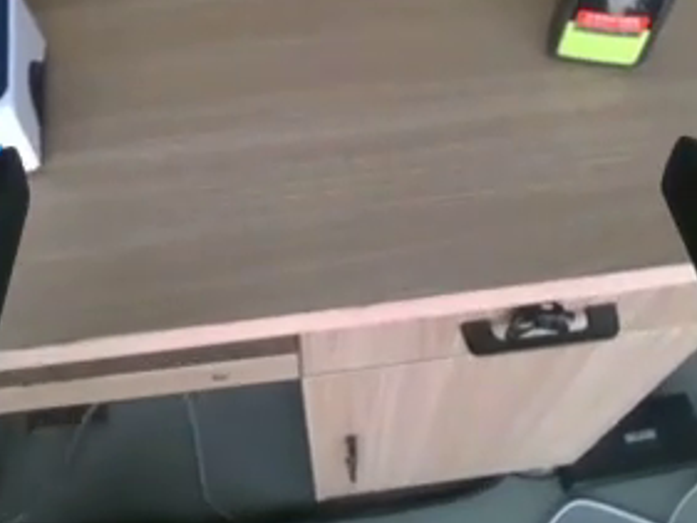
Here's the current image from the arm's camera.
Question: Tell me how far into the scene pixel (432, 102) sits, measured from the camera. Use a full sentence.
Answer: In this image, the depth of pixel (432, 102) is roughly 53.9 cm.

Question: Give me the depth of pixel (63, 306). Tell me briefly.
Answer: The scene depth at pixel (63, 306) is 46.5 cm.

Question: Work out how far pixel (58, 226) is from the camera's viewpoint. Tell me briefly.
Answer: The z-distance from the camera to pixel (58, 226) is 49.0 cm.

